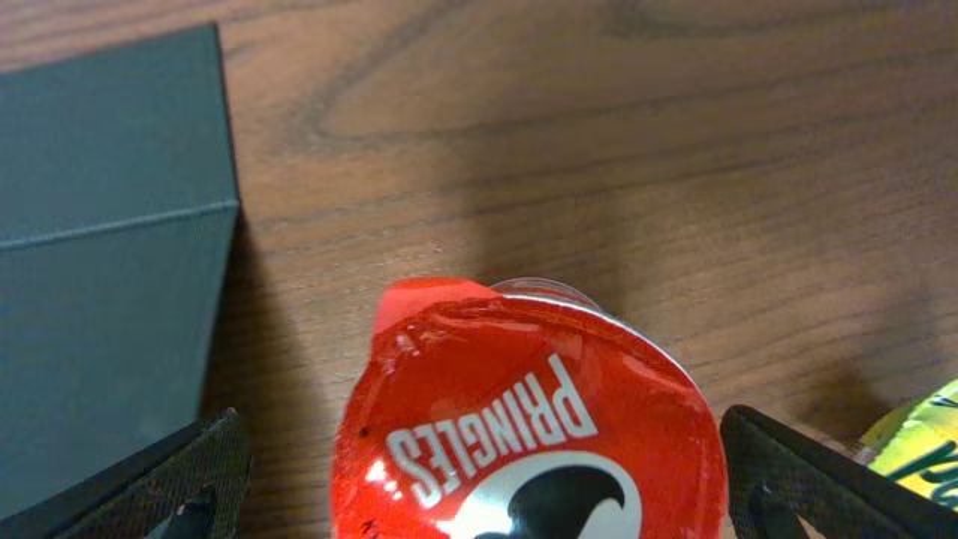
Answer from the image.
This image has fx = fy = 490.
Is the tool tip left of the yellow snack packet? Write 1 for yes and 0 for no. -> 1
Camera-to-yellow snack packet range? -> 0.136 metres.
